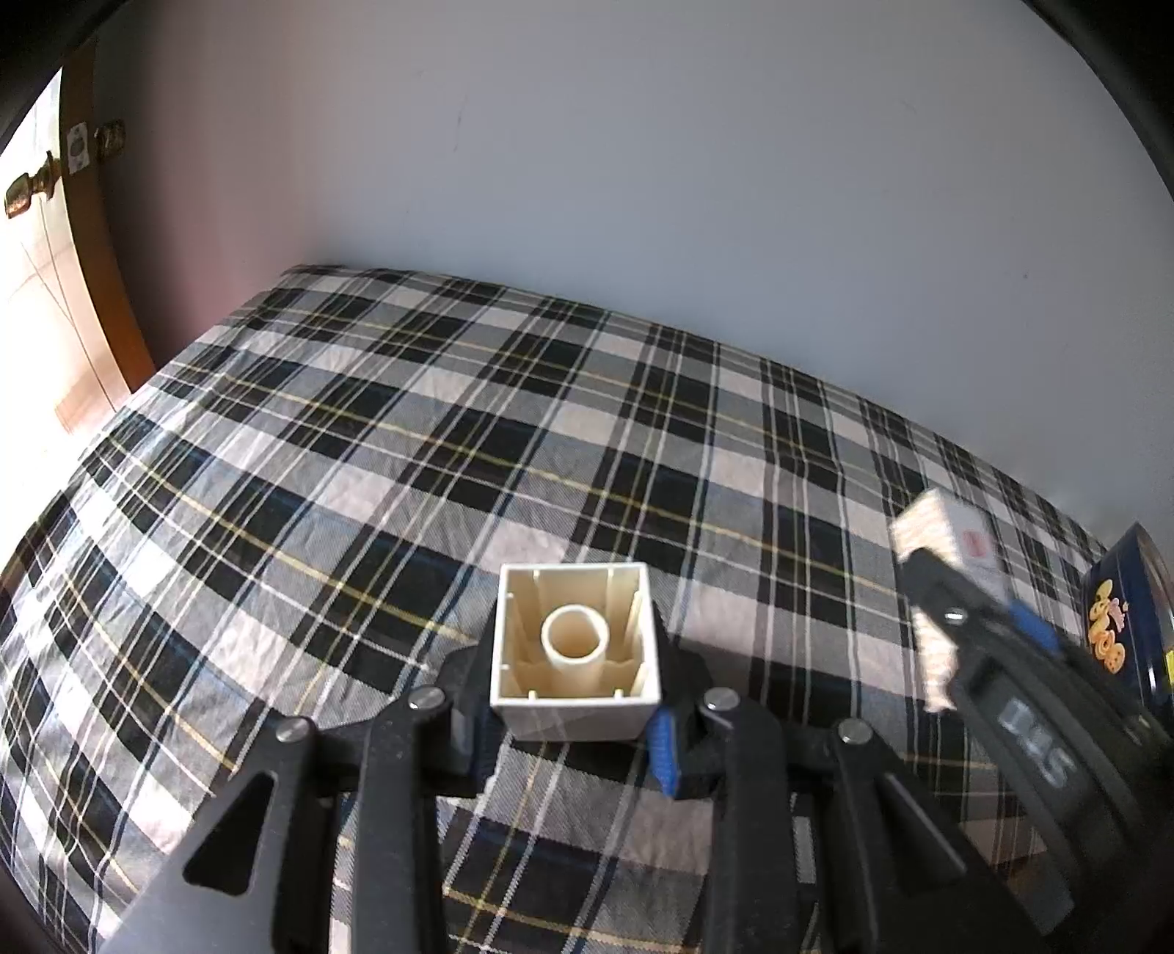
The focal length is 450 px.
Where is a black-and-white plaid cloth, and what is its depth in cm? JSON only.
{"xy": [299, 514], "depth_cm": 14.2}
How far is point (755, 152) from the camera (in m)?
0.171
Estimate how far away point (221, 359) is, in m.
0.199
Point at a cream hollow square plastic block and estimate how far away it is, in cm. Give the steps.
Location: (577, 674)
Edge pixels: (493, 653), (656, 651)
Size in the image = sqrt((656 - 493)^2 + (653 - 651)^2) = 163 px
Actual size: about 3.2 cm
Depth = focal length * actual size / size in the image = 450 * 3.2 / 163 = 8.8 cm
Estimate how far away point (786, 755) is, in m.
0.066
